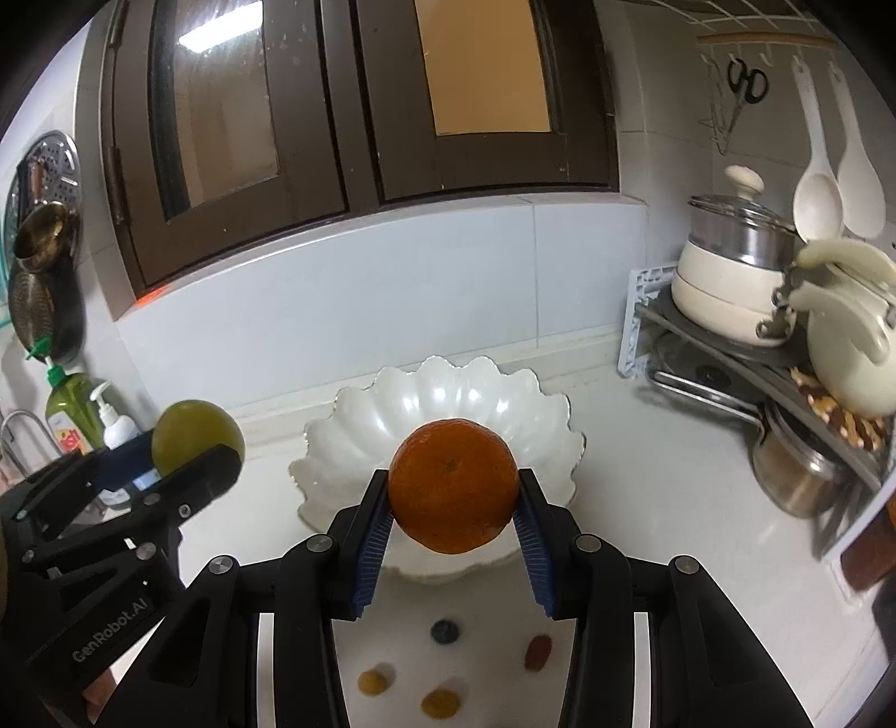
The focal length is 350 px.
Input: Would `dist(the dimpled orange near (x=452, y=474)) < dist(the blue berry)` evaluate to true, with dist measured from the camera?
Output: yes
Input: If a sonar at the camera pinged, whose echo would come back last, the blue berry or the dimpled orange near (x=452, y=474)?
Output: the blue berry
